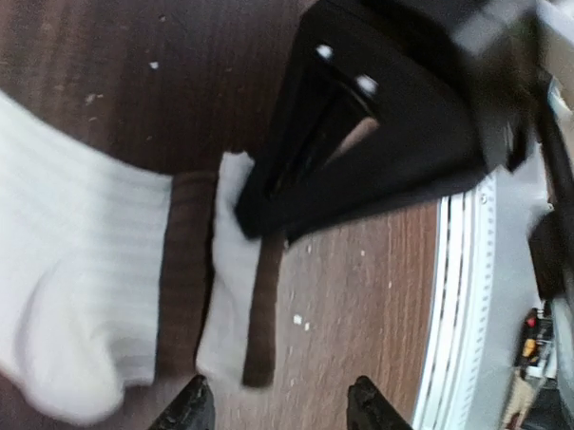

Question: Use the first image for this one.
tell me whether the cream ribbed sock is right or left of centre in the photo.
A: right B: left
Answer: B

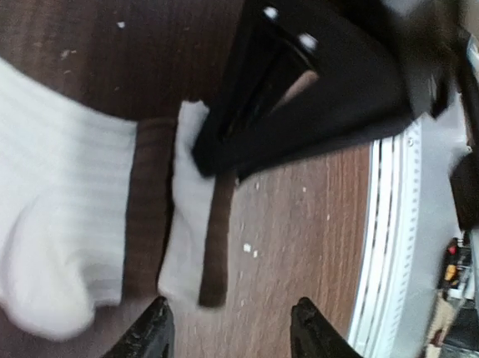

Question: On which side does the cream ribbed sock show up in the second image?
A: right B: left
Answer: B

